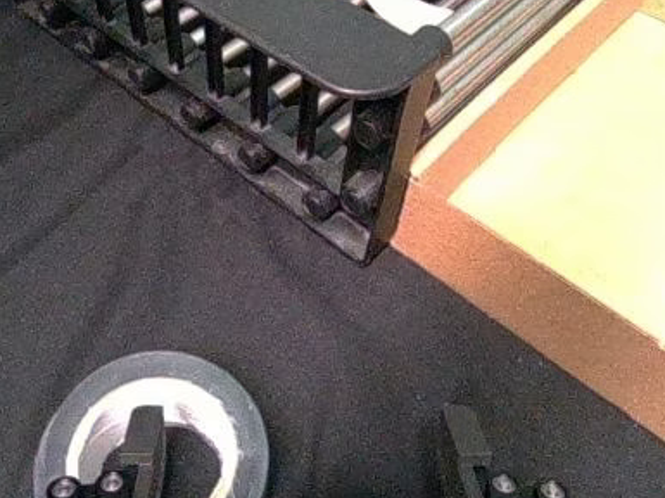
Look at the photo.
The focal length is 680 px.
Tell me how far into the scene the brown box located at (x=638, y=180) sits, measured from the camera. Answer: Approx. 26.8cm.
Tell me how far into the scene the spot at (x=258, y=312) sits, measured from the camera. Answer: Approx. 22.4cm.
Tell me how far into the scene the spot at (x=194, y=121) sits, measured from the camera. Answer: Approx. 26.0cm.
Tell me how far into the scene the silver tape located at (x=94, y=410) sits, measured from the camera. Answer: Approx. 18.0cm.
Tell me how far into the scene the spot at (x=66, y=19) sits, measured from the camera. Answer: Approx. 29.9cm.
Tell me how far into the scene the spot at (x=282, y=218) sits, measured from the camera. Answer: Approx. 24.7cm.
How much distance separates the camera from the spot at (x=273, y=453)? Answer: Approx. 19.8cm.
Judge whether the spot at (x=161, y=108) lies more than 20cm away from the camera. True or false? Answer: True.
